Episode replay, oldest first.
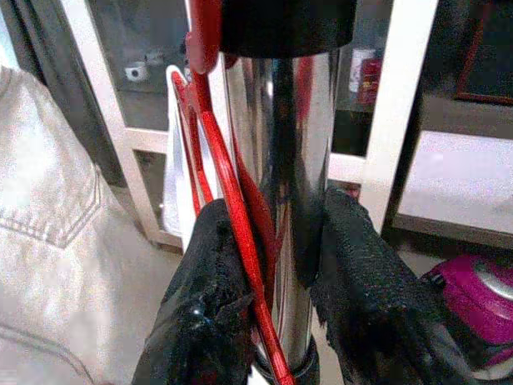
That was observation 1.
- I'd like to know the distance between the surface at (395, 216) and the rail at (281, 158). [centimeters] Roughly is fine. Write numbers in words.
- seventy-two centimetres
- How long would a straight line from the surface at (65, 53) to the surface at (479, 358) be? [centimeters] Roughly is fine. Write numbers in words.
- one hundred thirty-six centimetres
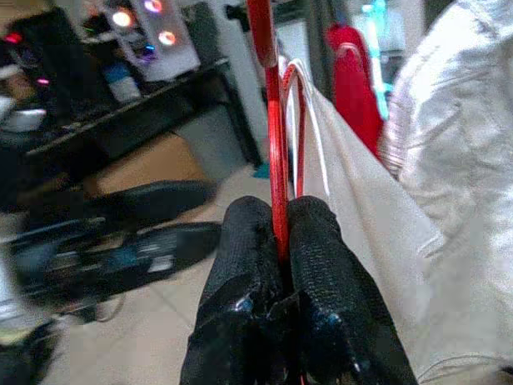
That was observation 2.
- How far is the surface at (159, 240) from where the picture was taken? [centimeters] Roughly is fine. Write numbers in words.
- seventeen centimetres
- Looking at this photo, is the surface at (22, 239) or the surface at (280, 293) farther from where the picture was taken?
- the surface at (22, 239)
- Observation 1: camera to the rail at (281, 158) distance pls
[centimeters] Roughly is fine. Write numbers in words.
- seven centimetres
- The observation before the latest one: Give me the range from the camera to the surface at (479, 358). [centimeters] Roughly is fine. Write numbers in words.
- seventy-six centimetres
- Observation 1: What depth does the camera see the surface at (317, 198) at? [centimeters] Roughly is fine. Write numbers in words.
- seven centimetres
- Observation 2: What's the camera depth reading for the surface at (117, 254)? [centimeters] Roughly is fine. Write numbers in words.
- eighteen centimetres
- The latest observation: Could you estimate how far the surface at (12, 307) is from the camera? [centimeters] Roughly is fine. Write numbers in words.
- seventeen centimetres
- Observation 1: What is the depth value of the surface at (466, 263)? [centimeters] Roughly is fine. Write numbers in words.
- eighty-one centimetres
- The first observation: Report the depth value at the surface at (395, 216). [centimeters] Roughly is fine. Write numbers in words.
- seventy-two centimetres
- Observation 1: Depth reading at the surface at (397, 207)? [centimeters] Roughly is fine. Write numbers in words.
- seventy-one centimetres
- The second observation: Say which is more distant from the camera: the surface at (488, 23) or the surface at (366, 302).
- the surface at (488, 23)
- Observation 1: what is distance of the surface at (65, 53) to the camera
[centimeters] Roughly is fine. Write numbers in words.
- ninety-nine centimetres
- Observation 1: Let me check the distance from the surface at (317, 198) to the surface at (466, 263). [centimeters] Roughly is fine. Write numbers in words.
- ninety-one centimetres
